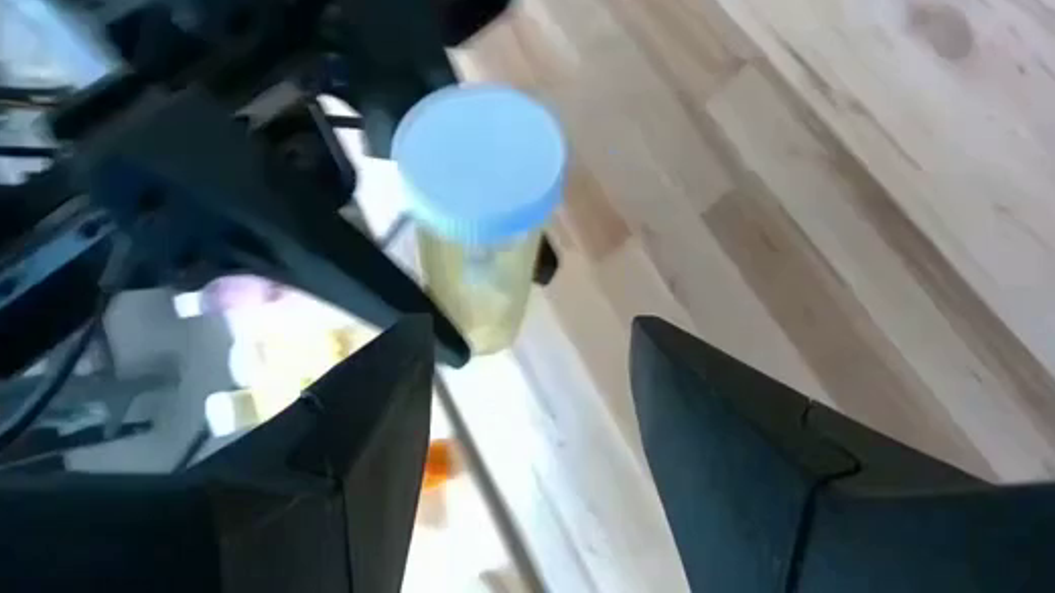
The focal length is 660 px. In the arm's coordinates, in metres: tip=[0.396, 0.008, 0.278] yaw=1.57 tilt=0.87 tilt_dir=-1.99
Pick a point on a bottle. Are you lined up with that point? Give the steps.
Bottle: at (483, 258)
Going straight down, the gripper lands at: (964, 261)
Offset right in the picture ≈ -0.008 m
Offset up in the picture ≈ 0.015 m
Picture right, in the arm's axes = (cos(yaw), sin(yaw)) = (cos(1.57), sin(1.57)) = (0.001, 1.000)
Picture up, in the arm's axes = (-sin(yaw), cos(yaw)) = (-1.000, 0.001)
Move = offset right × picture right + offset up × picture up = -0.008 × (0.001, 1.000) + 0.015 × (-1.000, 0.001) = (-0.015, -0.008) m
New position = tip + move = (0.396, 0.008) + (-0.015, -0.008) = (0.381, 0.000) m
Length of the move = √((-0.015)² + (-0.008)²) = 0.017 m
Lined up (within 0.02 m)? 0.017 < 0.02, so yes
